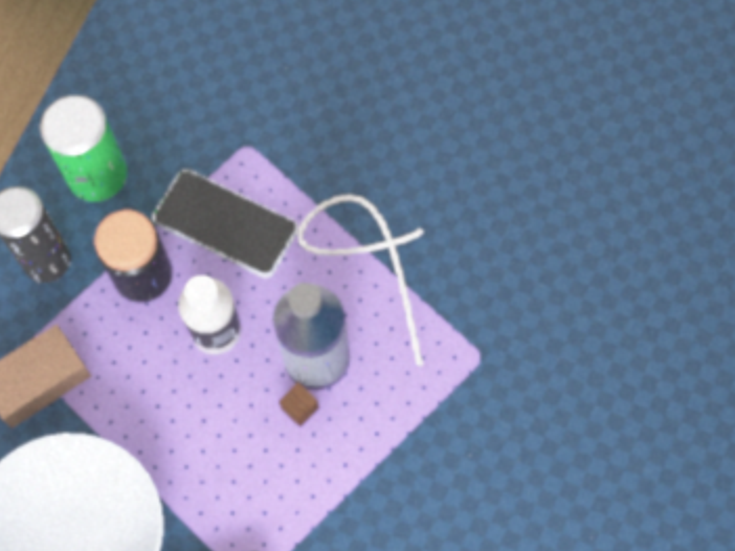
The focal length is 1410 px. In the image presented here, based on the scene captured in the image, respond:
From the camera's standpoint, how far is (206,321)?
138.8cm

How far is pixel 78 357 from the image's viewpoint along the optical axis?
1.430 meters

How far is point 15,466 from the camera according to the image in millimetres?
1381

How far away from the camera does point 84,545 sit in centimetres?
139.2

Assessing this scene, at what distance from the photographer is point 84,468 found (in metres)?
1.404

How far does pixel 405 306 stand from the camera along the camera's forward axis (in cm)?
147.3

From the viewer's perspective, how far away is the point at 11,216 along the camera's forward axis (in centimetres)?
138.6

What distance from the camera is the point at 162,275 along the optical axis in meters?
1.454

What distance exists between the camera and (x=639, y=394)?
1436mm
